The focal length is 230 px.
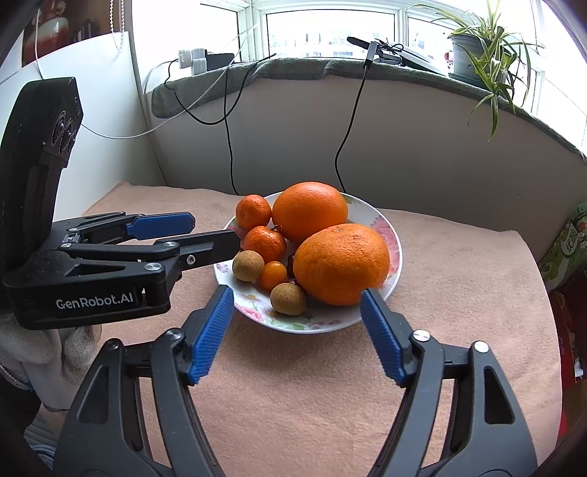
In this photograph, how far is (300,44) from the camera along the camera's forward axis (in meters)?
0.85

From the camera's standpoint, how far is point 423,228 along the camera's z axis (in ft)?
0.84

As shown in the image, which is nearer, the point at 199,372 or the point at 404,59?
the point at 199,372

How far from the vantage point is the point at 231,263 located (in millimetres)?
205

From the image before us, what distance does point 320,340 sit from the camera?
168 millimetres

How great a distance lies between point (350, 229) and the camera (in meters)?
0.16

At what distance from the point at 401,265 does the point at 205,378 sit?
190 millimetres

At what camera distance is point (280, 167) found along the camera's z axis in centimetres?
43.4

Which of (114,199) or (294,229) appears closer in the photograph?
(294,229)

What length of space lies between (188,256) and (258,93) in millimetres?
356

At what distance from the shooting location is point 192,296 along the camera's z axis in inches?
8.08

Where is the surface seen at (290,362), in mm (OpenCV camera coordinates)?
(-4, 102, 156)

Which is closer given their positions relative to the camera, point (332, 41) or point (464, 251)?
point (464, 251)

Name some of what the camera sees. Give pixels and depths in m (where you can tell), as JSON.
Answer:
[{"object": "tiny kumquat", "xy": [273, 275], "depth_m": 0.189}, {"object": "floral plate", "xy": [388, 235]}, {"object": "mandarin", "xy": [253, 211], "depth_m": 0.218}, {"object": "pink blanket", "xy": [458, 293], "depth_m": 0.183}, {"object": "tan longan", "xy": [248, 265], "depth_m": 0.181}, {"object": "smooth large orange", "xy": [310, 210], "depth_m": 0.205}]

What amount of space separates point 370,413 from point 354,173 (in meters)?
0.38

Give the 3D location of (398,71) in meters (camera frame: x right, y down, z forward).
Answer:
(0.164, -0.254, 0.265)

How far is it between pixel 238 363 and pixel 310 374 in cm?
5.8

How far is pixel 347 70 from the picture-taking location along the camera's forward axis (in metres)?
0.29
